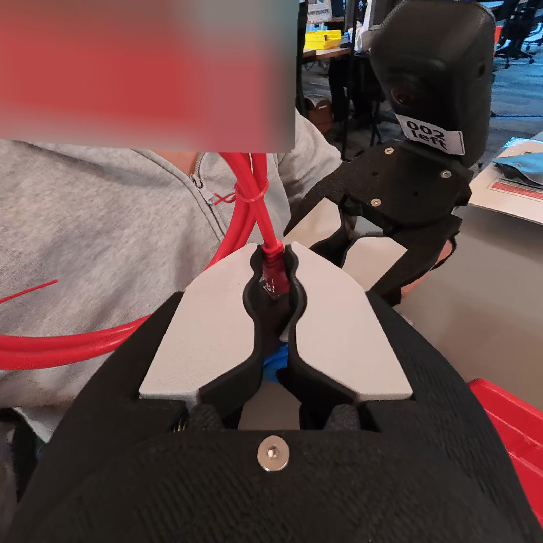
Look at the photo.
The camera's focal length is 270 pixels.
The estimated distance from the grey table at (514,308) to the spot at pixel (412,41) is 37.6 centimeters.
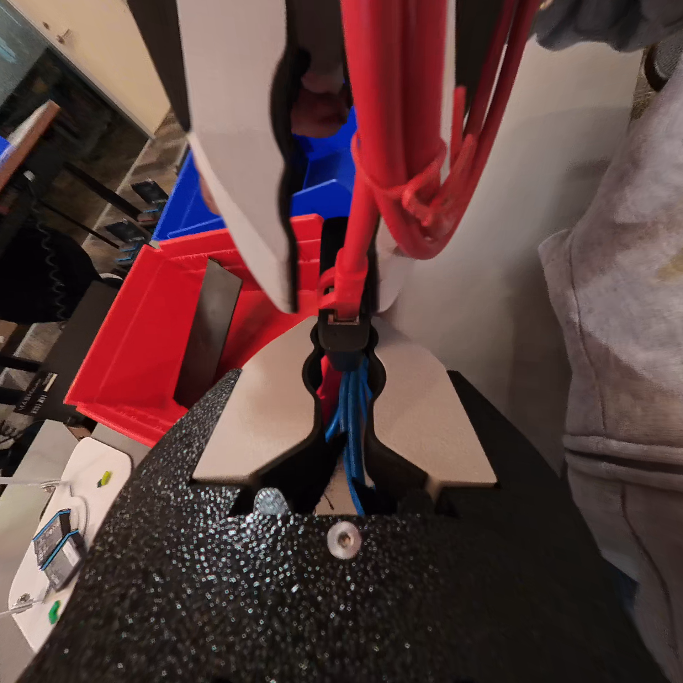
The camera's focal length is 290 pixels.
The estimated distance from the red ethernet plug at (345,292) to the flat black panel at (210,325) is 30.6 centimeters.
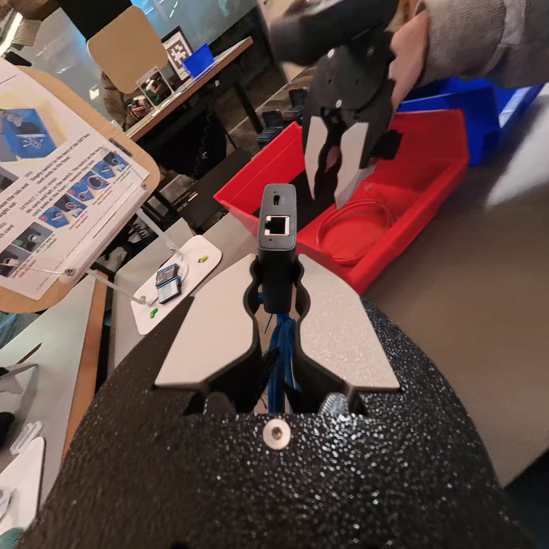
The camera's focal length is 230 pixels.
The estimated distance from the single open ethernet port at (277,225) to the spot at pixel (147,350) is 7.7 centimeters.
